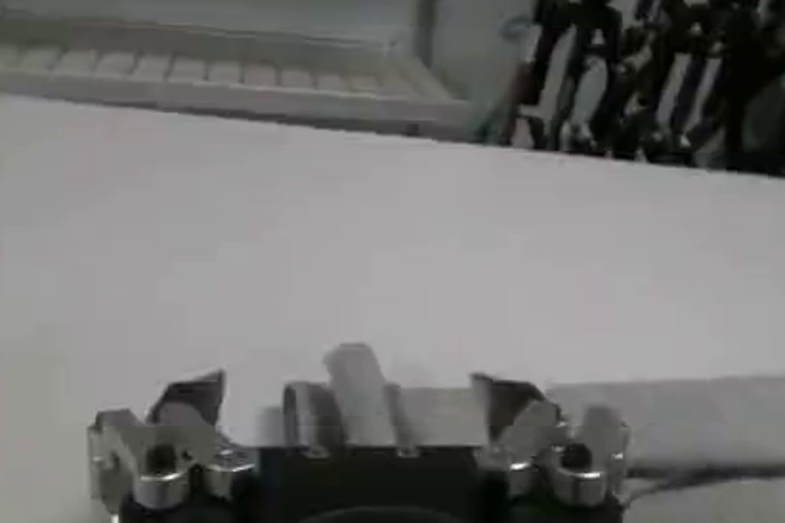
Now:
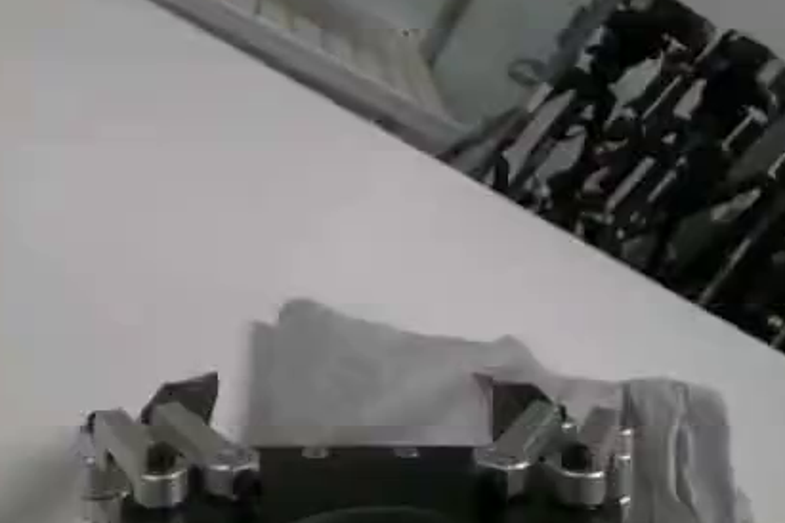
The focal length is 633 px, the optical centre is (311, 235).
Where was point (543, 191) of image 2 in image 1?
[584, 132]
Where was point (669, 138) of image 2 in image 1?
[694, 29]
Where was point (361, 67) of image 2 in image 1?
[358, 89]
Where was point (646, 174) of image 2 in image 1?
[687, 73]
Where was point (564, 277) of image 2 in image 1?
[610, 200]
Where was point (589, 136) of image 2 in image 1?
[608, 60]
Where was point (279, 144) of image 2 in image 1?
[275, 182]
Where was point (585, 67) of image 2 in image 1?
out of view
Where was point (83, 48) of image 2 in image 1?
[70, 169]
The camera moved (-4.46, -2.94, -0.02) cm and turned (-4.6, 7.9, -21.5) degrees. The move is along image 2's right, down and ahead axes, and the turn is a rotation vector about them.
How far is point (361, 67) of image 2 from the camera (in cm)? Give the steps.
In image 1: (358, 89)
Lens distortion: small
With the camera's turn undone = (358, 89) rotated by (4.6, -7.9, 21.5) degrees = (333, 48)
Parallax in x = 333 - 361 = -28 px
Pixels from centre = 333 - 311 = 22 px
Depth = (focal length * move right - pixels from centre * move ahead) / parallax = (633 * (-4.46) - 22 * (-0.02)) / (-28) = (-2823.18 - (-0.44)) / (-28) = -2822.74 / (-28) = 100.8 cm
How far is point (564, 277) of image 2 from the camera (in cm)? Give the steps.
In image 1: (610, 200)
Lens distortion: small
With the camera's turn undone = (610, 200) rotated by (4.6, -7.9, 21.5) degrees = (513, 244)
Parallax in x = 513 - 564 = -51 px
Pixels from centre = 513 - 311 = 202 px
Depth = (focal length * move right - pixels from centre * move ahead) / parallax = (633 * (-4.46) - 202 * (-0.02)) / (-51) = (-2823.18 - (-4.04)) / (-51) = -2819.14 / (-51) = 55.3 cm
